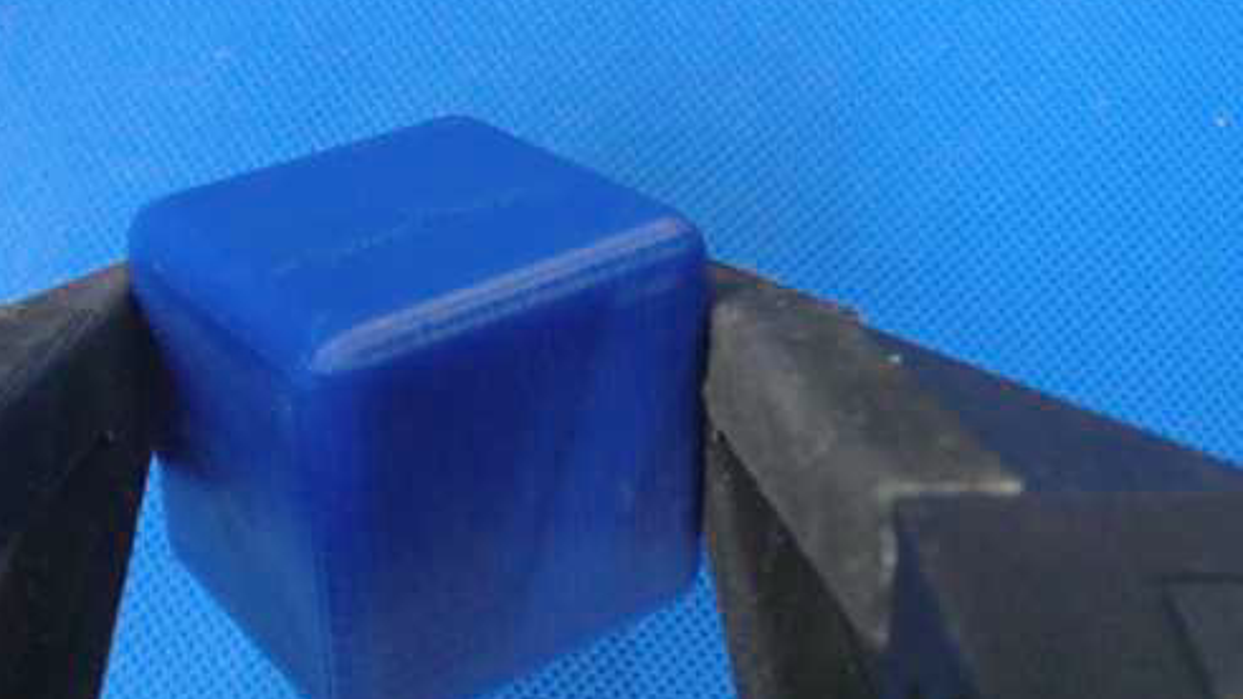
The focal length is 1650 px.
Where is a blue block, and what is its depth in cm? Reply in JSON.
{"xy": [429, 333], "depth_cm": 12.0}
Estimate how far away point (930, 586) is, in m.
0.087
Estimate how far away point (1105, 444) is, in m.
0.097
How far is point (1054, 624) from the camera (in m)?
0.079
